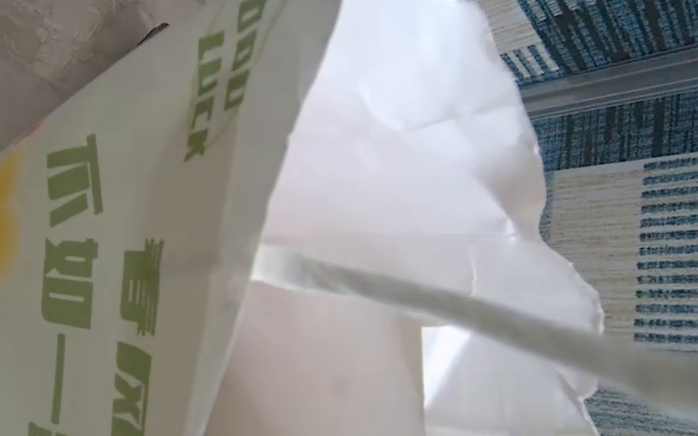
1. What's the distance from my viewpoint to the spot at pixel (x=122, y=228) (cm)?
10.8 cm
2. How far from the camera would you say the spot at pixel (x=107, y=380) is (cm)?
9.7 cm
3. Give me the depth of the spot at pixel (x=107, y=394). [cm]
9.7 cm
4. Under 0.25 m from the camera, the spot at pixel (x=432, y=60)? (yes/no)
yes
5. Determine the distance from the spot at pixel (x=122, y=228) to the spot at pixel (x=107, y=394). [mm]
30 mm
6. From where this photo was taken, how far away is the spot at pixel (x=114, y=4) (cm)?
38.4 cm
